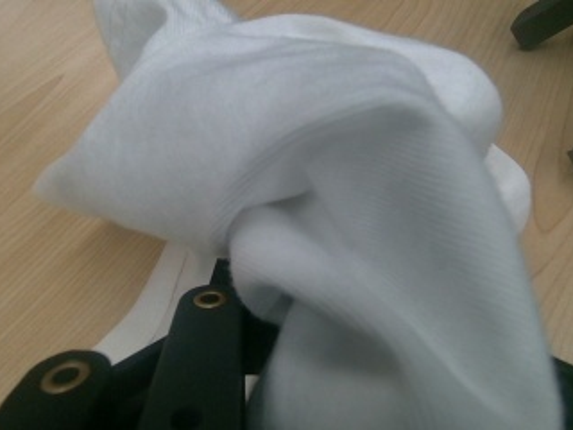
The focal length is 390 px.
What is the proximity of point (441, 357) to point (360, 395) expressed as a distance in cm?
1.5

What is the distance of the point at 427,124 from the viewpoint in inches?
2.47

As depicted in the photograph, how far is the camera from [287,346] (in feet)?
0.241

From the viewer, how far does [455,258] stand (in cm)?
6.3

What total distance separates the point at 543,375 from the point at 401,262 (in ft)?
0.084

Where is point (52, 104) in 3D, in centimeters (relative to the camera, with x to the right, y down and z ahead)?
(-13.7, -6.5, 22.1)

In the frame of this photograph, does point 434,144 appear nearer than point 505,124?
Yes

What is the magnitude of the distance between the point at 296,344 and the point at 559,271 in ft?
0.519

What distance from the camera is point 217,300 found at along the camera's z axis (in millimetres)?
81

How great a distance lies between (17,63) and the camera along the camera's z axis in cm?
23.7

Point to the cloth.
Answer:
(342, 180)

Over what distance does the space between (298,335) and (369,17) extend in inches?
9.77

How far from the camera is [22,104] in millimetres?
221

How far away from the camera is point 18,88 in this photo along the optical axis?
227mm

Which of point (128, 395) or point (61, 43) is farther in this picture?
point (61, 43)

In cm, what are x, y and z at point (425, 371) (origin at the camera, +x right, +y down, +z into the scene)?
(2.2, 2.5, 6.2)

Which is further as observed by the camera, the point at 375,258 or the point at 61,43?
the point at 61,43

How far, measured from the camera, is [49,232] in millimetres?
182
